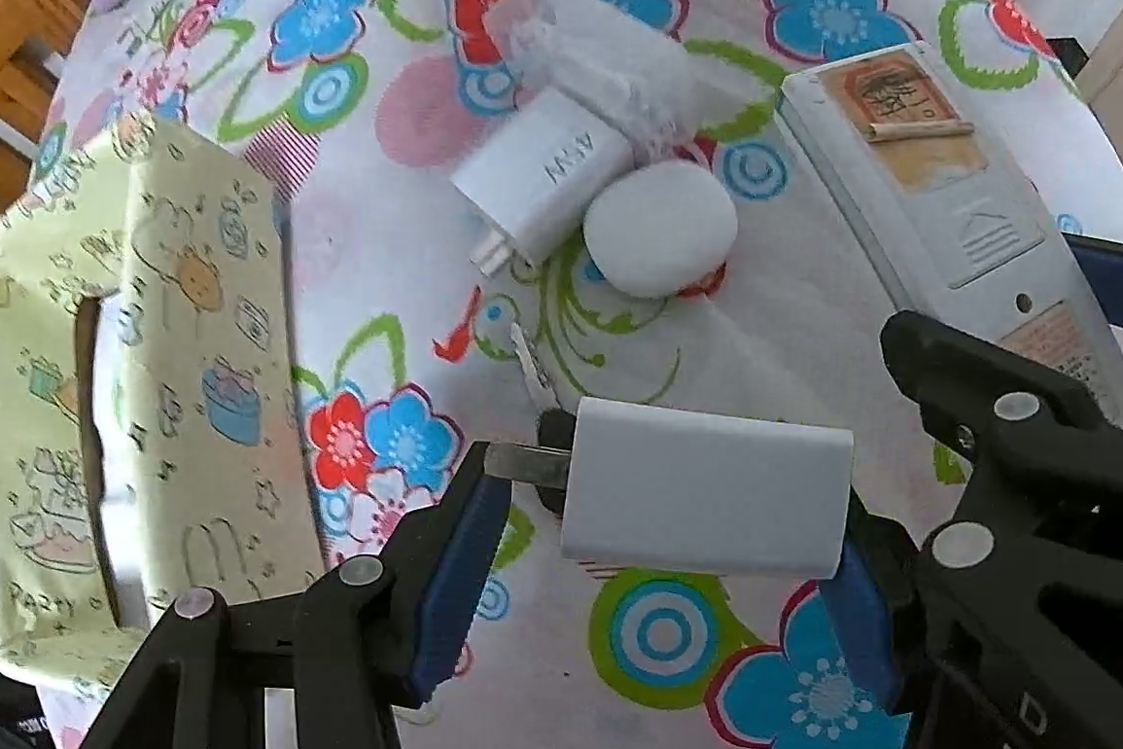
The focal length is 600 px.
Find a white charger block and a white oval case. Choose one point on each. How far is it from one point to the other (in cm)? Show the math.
White charger block: at (704, 503), depth ≈ 8.7 cm
White oval case: at (659, 230), depth ≈ 21.1 cm
Offset in the image plane ≈ 5.6 cm
Depth offset = 21.1 - 8.7 = 12.4 cm
Distance = √(offset in the image plane² + depth offset²) = √(5.6² + 12.4²) = 13.6 cm
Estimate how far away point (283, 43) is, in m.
0.280
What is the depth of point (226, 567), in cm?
13.4
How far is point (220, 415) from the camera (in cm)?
15.7
